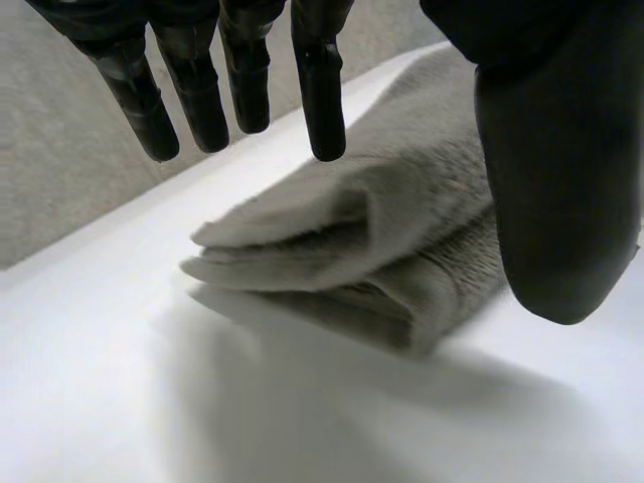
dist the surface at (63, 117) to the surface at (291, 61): 41.9 cm
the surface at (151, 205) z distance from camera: 54.5 cm
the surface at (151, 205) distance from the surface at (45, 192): 17.1 cm
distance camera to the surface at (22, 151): 54.8 cm
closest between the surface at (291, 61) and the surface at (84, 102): The surface at (84, 102)
